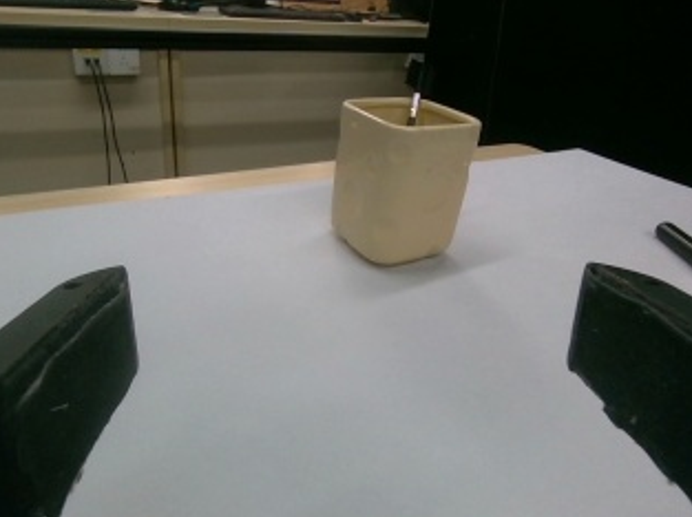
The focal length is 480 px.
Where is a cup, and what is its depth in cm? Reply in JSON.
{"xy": [403, 162], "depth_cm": 31.7}
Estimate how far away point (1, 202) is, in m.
0.467
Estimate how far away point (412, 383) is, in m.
0.261
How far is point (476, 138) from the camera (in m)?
0.336
